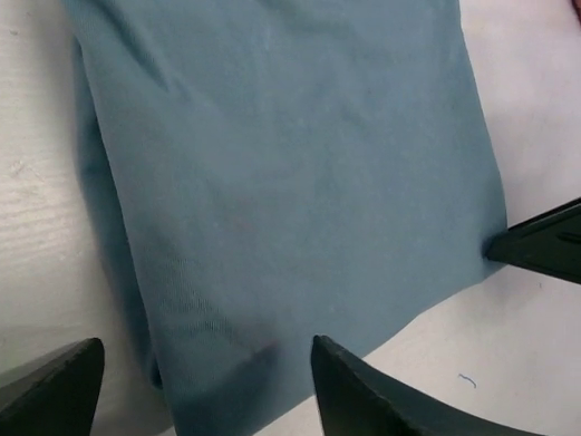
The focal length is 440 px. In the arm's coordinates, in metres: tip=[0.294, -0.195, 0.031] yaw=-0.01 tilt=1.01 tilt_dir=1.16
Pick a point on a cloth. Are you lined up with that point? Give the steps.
Cloth: at (289, 175)
Where the gripper would land if lowered straight down: (194, 340)
Error right in the picture ≈ 0.047 m
Error up in the picture ≈ 0.067 m
Picture right, in the arm's axes = (cos(yaw), sin(yaw)) = (cos(-0.01), sin(-0.01)) = (1.000, -0.010)
Picture up, in the arm's axes = (-sin(yaw), cos(yaw)) = (0.010, 1.000)
Move = error right × picture right + error up × picture up = 0.047 × (1.000, -0.010) + 0.067 × (0.010, 1.000) = (0.048, 0.067) m
Goal = tip + move = (0.294, -0.195) + (0.048, 0.067) = (0.342, -0.128) m
Length of the move = √(0.048² + 0.067²) = 0.082 m
Lined up (within 0.02 m)? 0.082 ≥ 0.02, so no
